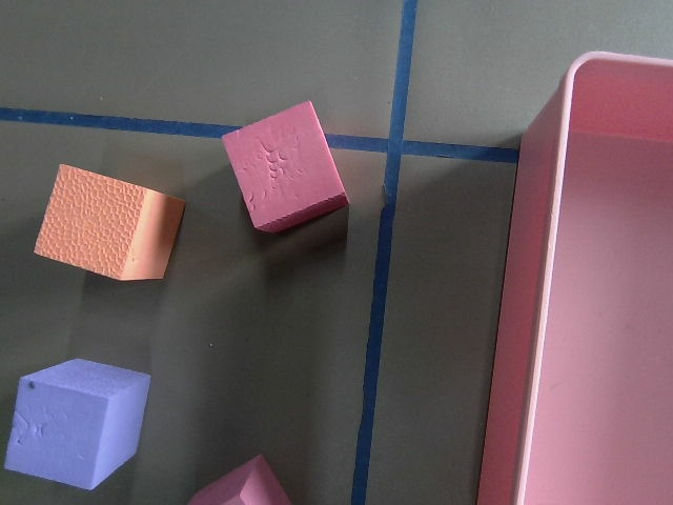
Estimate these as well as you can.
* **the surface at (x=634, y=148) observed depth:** 13.2 in.
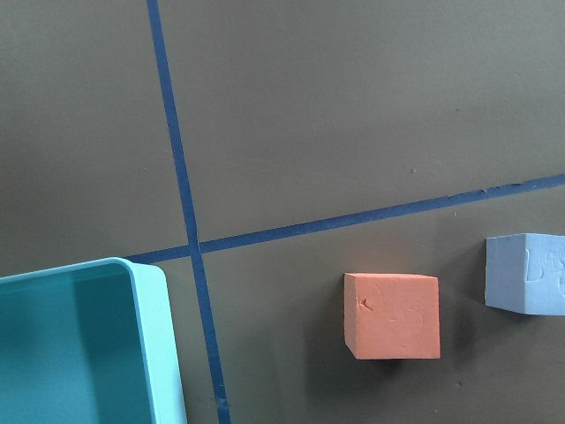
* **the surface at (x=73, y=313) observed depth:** 14.0 in.
